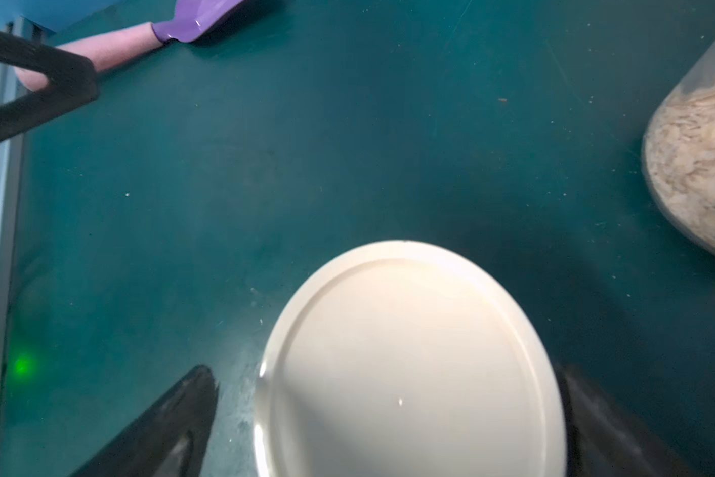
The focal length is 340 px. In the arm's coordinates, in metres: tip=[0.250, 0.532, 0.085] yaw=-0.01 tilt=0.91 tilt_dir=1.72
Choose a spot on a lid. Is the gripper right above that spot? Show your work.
Lid: pixel (412, 380)
Going straight down, the gripper lands at: (375, 385)
Error right in the image ≈ 0.012 m
Error up in the image ≈ 0.002 m
Image right, in the arm's axes = (cos(yaw), sin(yaw)) = (cos(-0.01), sin(-0.01)) = (1.000, -0.010)
Image up, in the arm's axes = (-sin(yaw), cos(yaw)) = (0.010, 1.000)
Move = error right × image right + error up × image up = 0.012 × (1.000, -0.010) + 0.002 × (0.010, 1.000) = (0.012, 0.002) m
Target = tip + move = (0.250, 0.532) + (0.012, 0.002) = (0.262, 0.534) m
Distance to move = √(0.012² + 0.002²) = 0.012 m
Lined up (within 0.02 m)? 0.012 < 0.02, so yes
